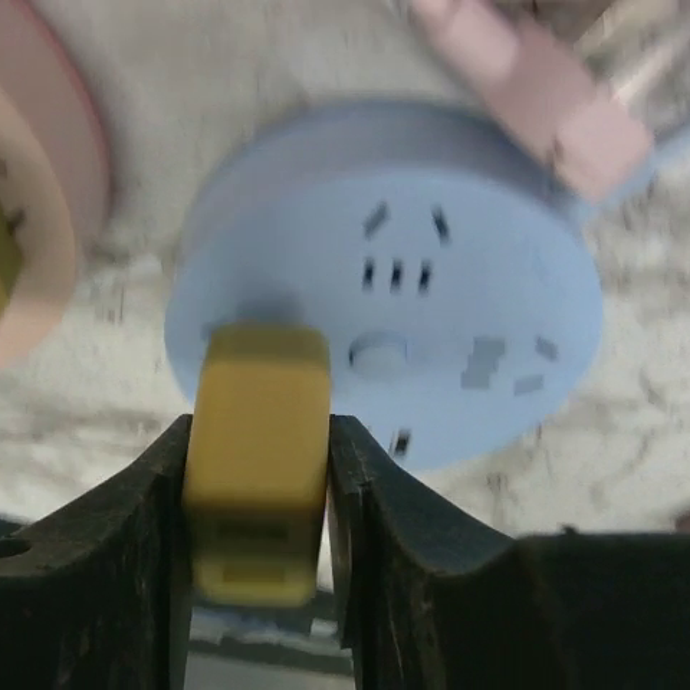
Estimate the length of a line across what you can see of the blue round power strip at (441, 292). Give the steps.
Real size: about 10.3 cm
Edge pixels: (191, 212), (597, 343)
Apparent size = sqrt((597 - 191)^2 + (343 - 212)^2) = 427 px
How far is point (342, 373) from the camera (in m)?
0.16
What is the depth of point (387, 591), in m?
0.07
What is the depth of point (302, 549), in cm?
11.8
